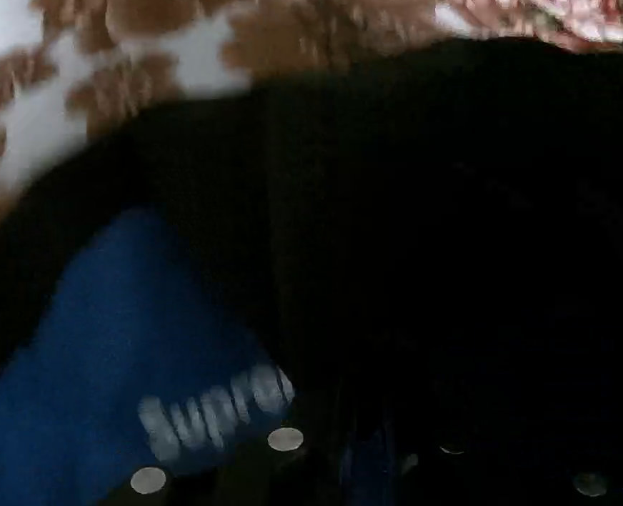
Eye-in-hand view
(1) Could you tell me how far apart the floral bedspread at [89, 16] and point [151, 400] really are in centimeters? (Use "null" if it's out of view.)
Solution: approx. 30.7 cm
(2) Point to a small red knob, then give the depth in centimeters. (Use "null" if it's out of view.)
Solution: null
